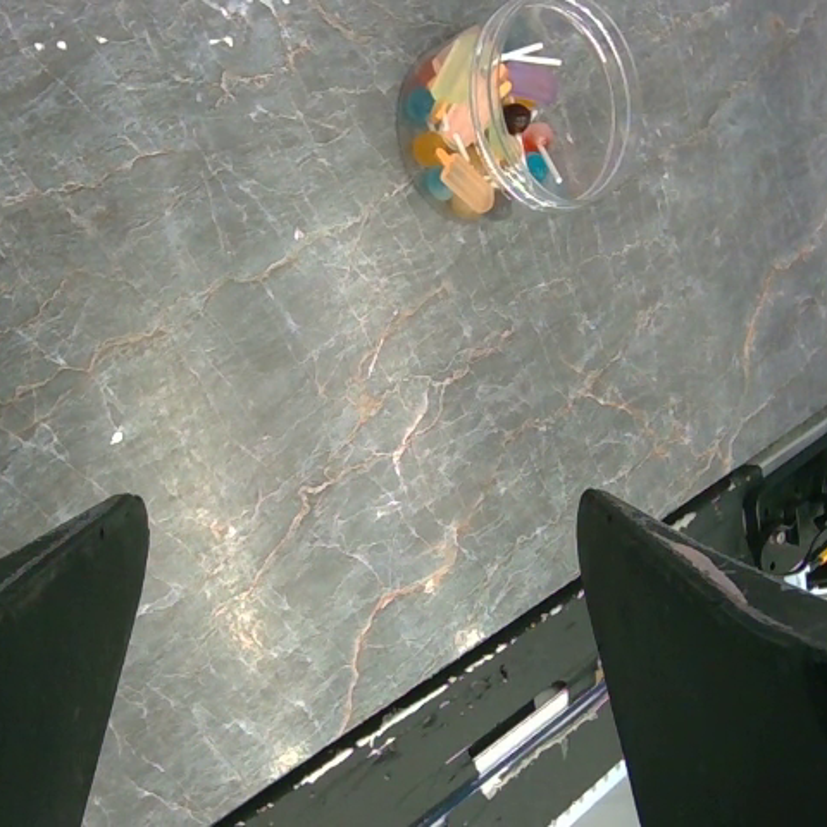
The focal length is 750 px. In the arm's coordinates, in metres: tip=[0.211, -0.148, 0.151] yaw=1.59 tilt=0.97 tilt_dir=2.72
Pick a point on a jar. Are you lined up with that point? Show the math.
Jar: pixel (495, 90)
Going straight down, the gripper lands at: (151, 454)
Gap right in the image ≈ 0.113 m
Gap up in the image ≈ 0.135 m
Image right, in the arm's axes = (cos(yaw), sin(yaw)) = (cos(1.59), sin(1.59)) = (-0.019, 1.000)
Image up, in the arm's axes = (-sin(yaw), cos(yaw)) = (-1.000, -0.019)
Move = gap right × image right + gap up × image up = 0.113 × (-0.019, 1.000) + 0.135 × (-1.000, -0.019) = (-0.137, 0.110) m
New position = tip + move = (0.211, -0.148) + (-0.137, 0.110) = (0.074, -0.038) m
Distance to move = √((-0.137)² + 0.110²) = 0.176 m
Lined up (within 0.02 m)? 0.176 ≥ 0.02, so no
